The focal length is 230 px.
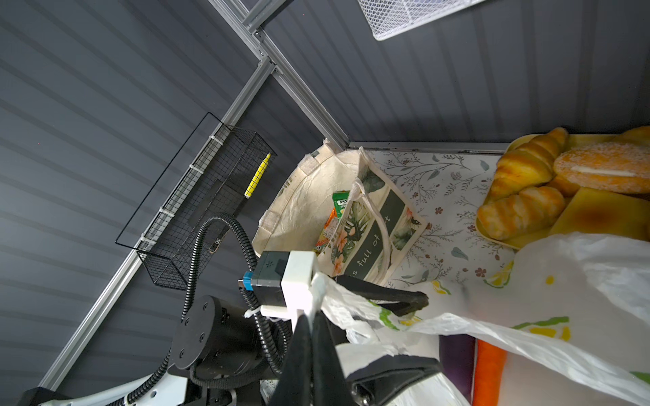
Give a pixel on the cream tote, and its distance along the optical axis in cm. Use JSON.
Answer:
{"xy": [302, 210], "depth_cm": 52.8}

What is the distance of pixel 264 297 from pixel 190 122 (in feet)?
1.846

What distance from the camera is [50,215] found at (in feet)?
1.530

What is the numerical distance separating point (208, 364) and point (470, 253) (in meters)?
0.450

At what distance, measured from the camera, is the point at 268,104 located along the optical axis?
69.7 centimetres

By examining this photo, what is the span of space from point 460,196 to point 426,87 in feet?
0.767

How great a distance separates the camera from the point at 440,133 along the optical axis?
0.588 m

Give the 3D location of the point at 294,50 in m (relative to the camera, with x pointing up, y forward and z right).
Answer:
(0.376, 0.621, -0.053)

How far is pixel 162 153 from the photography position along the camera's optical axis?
0.560m

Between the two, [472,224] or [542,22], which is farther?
[472,224]

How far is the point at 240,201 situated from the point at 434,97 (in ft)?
1.623

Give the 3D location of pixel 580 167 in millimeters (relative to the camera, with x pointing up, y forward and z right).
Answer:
(40, 319, 375)

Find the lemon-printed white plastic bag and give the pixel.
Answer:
(580,274)

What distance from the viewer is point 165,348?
2.131 feet

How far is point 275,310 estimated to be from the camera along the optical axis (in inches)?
6.63

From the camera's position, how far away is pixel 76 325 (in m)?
0.522

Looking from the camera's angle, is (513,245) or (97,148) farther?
(97,148)

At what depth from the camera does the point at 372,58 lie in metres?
0.506
